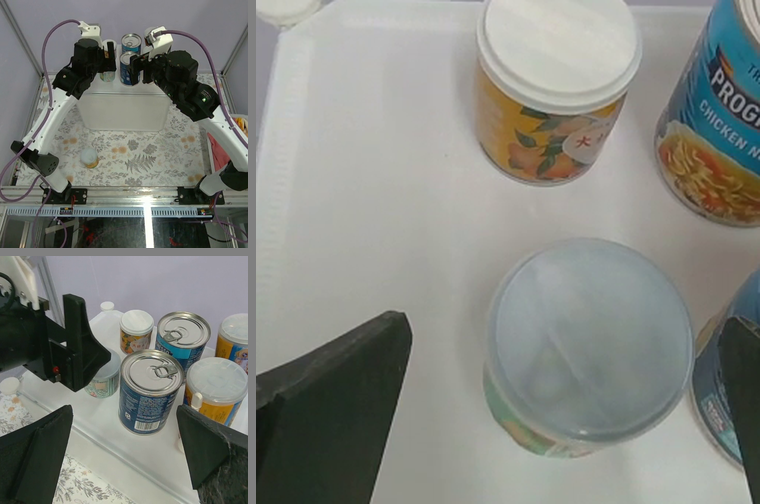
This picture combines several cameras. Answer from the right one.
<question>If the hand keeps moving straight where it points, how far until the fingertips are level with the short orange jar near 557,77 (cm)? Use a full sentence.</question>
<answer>Measured along the approach axis, the fingertips are short of the short orange jar near 557,77 by 11 centimeters.</answer>
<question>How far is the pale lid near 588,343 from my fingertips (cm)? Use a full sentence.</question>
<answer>The gap from the gripper tips to the pale lid near 588,343 is around 4 centimeters.</answer>
